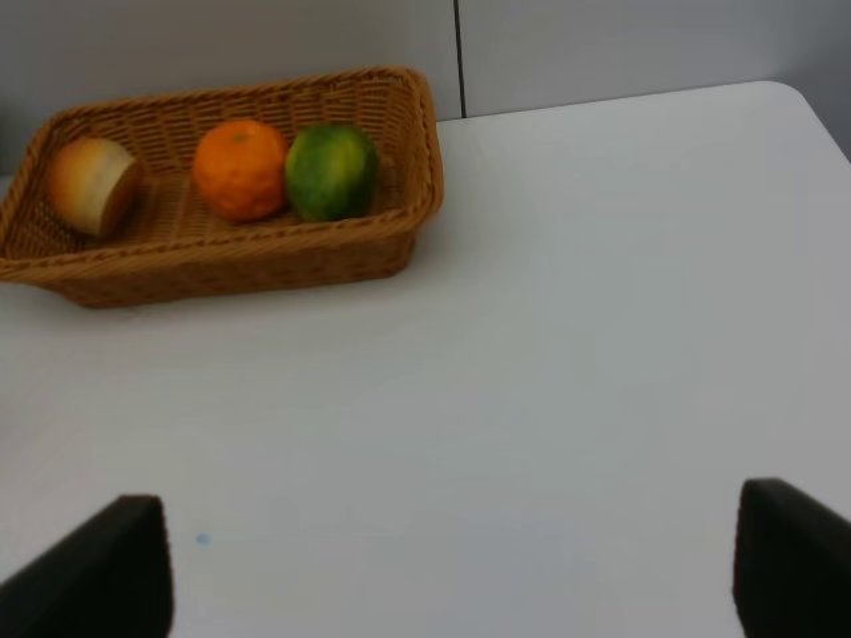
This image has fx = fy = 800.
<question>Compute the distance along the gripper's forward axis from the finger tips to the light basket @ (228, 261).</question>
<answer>approx. 15.5 in</answer>
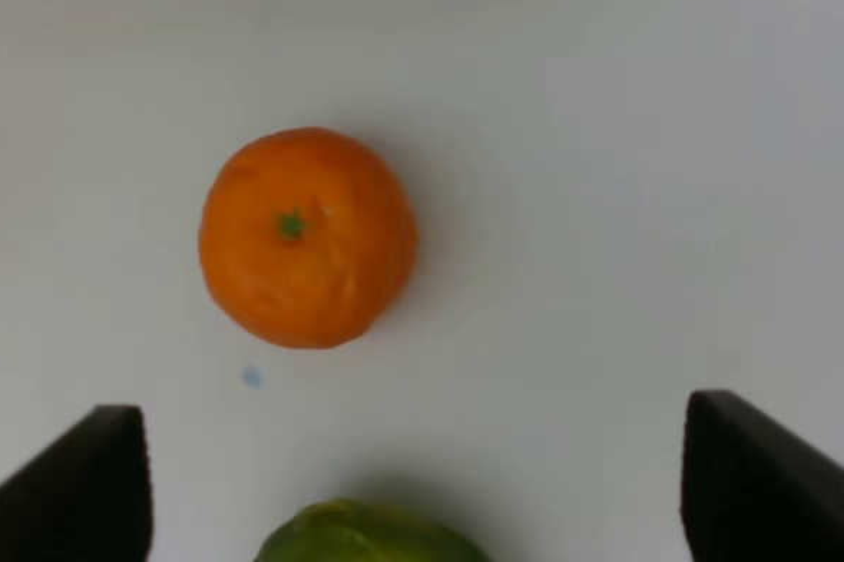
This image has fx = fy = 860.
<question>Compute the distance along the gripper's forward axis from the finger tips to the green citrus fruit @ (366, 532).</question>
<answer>approx. 4.7 in</answer>
